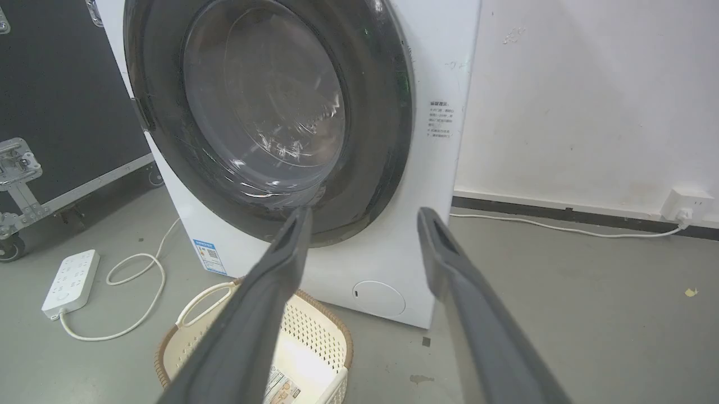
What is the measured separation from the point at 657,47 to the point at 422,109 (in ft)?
2.487

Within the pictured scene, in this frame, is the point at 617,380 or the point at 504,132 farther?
the point at 504,132

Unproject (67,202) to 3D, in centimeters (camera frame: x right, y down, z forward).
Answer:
(-101.4, 0.8, 91.0)

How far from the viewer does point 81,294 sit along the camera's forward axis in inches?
27.90

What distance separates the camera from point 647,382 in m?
0.485

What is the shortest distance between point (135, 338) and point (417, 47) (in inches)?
32.94

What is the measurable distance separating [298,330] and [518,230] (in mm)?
744

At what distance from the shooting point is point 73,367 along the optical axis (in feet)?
1.851

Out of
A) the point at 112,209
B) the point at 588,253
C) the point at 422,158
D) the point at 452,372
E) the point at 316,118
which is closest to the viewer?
the point at 422,158

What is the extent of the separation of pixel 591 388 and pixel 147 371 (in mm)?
888

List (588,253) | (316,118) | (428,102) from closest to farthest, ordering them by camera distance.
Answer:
(428,102), (316,118), (588,253)

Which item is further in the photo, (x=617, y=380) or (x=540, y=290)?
(x=540, y=290)

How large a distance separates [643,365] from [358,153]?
715mm

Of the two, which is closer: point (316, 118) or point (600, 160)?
point (316, 118)

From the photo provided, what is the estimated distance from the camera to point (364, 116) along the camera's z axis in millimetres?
345

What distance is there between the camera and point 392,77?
300 mm

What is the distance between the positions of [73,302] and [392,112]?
3.142 feet

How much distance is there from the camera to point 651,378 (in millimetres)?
491

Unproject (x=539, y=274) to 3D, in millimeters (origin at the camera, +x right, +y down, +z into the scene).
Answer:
(494, 204, 736)

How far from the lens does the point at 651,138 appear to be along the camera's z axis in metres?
0.726

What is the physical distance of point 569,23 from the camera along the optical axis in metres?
0.662

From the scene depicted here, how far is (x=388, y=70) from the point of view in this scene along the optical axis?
0.983ft

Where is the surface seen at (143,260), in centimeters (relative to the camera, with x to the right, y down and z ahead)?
(-68.0, 19.3, 85.2)
